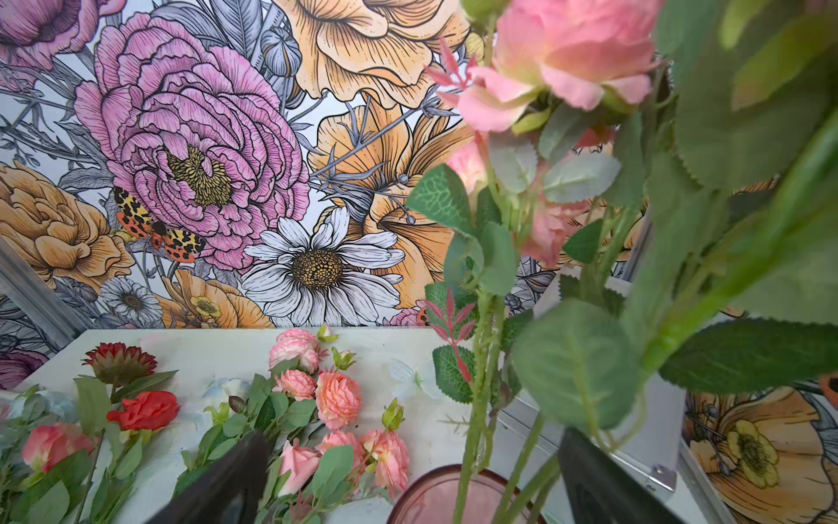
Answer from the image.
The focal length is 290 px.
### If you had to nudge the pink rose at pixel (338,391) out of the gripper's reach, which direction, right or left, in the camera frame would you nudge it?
left

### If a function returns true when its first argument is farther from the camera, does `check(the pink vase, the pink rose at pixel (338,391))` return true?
no

